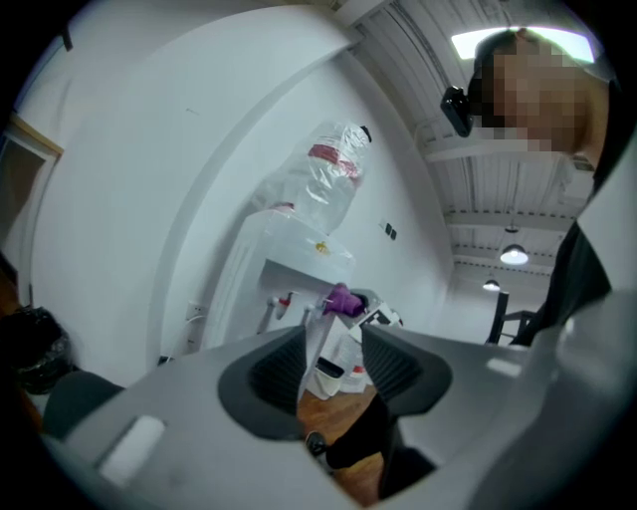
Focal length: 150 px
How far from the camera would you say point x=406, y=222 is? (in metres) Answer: 1.595 metres
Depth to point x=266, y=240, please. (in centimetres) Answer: 27.8 centimetres
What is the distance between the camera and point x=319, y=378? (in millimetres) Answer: 773 millimetres
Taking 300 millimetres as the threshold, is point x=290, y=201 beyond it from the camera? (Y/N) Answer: Y
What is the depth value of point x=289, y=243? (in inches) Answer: 12.1 inches
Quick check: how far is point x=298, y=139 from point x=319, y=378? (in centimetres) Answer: 140.9 centimetres
